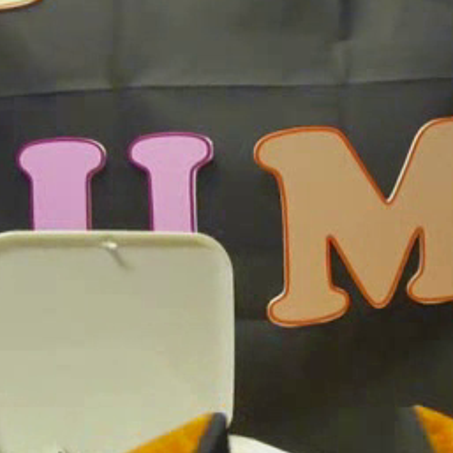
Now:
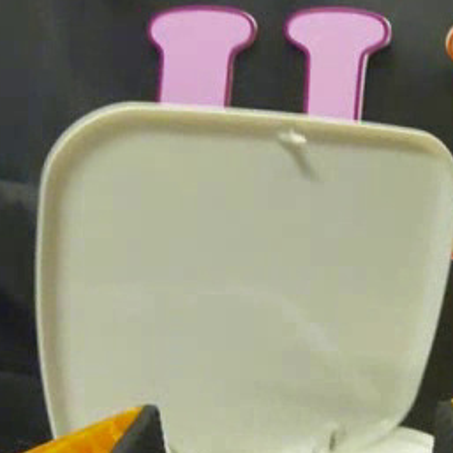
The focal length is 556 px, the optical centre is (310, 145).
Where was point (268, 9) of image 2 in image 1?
[114, 138]
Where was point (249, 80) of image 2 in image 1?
[103, 199]
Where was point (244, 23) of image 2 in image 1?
[95, 151]
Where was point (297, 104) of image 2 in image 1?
[144, 218]
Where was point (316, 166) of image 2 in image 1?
[123, 266]
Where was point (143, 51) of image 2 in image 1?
[15, 179]
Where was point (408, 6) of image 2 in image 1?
[226, 124]
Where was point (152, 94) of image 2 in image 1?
[27, 216]
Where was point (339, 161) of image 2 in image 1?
[138, 261]
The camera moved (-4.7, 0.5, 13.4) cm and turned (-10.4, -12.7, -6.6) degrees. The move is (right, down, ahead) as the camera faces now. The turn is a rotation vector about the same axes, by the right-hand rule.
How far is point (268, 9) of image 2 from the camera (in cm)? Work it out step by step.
Match in image 1: (114, 138)
Lens distortion: too large to triangulate
Depth by eye: about 64.1 cm
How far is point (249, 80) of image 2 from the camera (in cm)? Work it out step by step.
Match in image 1: (103, 199)
Lens distortion: too large to triangulate
Depth by eye: about 64.4 cm
